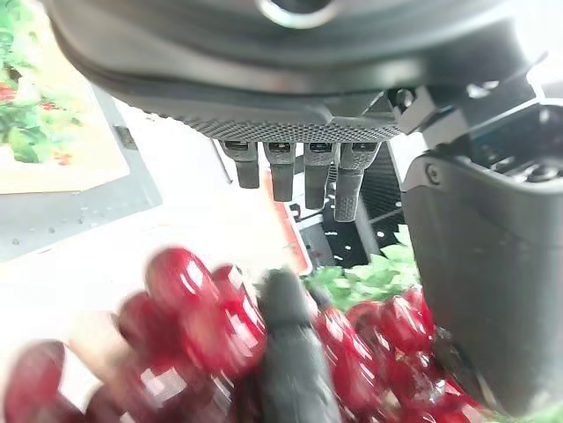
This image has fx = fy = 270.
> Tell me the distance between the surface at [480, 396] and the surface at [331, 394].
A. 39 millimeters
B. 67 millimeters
B. 67 millimeters
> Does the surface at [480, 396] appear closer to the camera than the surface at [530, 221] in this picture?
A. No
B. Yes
A. No
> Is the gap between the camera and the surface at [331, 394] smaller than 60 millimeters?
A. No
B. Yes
A. No
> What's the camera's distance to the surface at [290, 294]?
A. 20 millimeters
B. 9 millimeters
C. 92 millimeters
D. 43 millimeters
C. 92 millimeters
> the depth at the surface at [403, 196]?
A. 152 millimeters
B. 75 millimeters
B. 75 millimeters
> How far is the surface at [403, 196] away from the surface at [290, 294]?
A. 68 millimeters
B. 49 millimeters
B. 49 millimeters
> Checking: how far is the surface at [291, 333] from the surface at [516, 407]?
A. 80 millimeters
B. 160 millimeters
A. 80 millimeters
